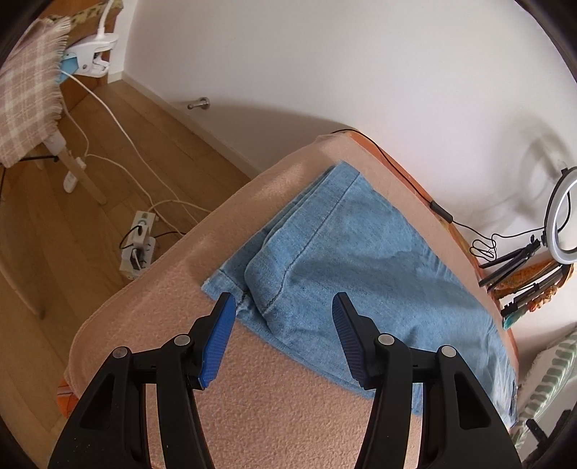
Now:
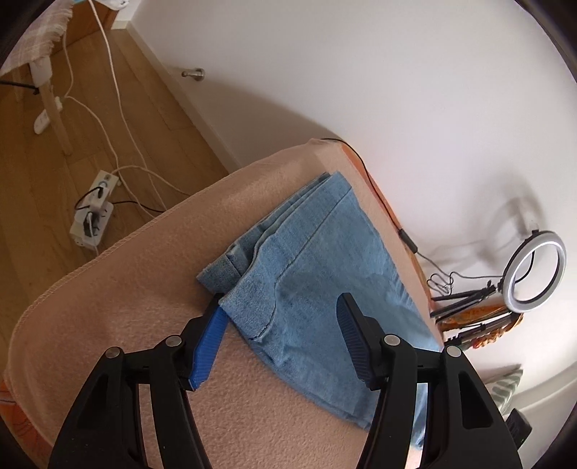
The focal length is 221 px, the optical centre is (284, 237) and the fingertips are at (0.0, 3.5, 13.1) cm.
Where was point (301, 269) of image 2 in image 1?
[310, 258]
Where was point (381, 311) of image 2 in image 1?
[408, 289]
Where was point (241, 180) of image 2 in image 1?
[246, 193]
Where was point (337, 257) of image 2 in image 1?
[350, 242]
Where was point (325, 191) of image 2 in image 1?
[330, 183]
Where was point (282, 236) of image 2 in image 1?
[287, 233]
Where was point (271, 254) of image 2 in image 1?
[279, 248]
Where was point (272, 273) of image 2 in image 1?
[282, 262]
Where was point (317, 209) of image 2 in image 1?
[323, 202]
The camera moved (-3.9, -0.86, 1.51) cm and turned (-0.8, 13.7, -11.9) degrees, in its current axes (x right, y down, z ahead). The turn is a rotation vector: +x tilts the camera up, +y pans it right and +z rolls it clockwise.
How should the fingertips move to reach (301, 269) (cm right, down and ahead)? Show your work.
In image 1: (310, 258)
Lens distortion: small
With the camera's turn undone = (310, 258) rotated by (0.8, -13.7, 11.9) degrees = (253, 254)
Shift in x = 253 - 301 = -48 px
Pixels from centre = 253 - 284 = -31 px
Depth = (focal length * move right - pixels from centre * move ahead) / shift = (221 * (-3.9) - (-31) * 1.51) / (-48) = (-861.9 - (-46.81)) / (-48) = -815.09 / (-48) = 17.0 cm
Right of the camera = (x - centre x) * depth / focal length = (301 - 284) * 17.0 / 221 = 1.3 cm
Down from the camera = (y - centre y) * depth / focal length = (269 - 237) * 17.0 / 221 = 2.5 cm
From the fingertips = (right, down, depth) - fingertips = (1.3, 2.5, 17.0) - (0.0, 3.5, 13.1) = (1.3, -1.0, 3.9) cm
Between the fingers? no
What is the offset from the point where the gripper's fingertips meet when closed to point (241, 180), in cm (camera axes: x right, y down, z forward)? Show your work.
In image 1: (246, 193)
Lens distortion: small
With the camera's turn undone = (246, 193) rotated by (0.8, -13.7, 11.9) degrees = (200, 174)
Shift in x = 200 - 241 = -41 px
Pixels from centre = 200 - 284 = -84 px
Depth = (focal length * move right - pixels from centre * move ahead) / shift = (221 * (-3.9) - (-84) * 1.51) / (-41) = (-861.9 - (-126.84)) / (-41) = -735.06 / (-41) = 17.9 cm
Right of the camera: about -3.6 cm
Down from the camera: about -4.8 cm
From the fingertips = (right, down, depth) - fingertips = (-3.6, -4.8, 17.9) - (0.0, 3.5, 13.1) = (-3.6, -8.3, 4.8) cm
Between the fingers? no
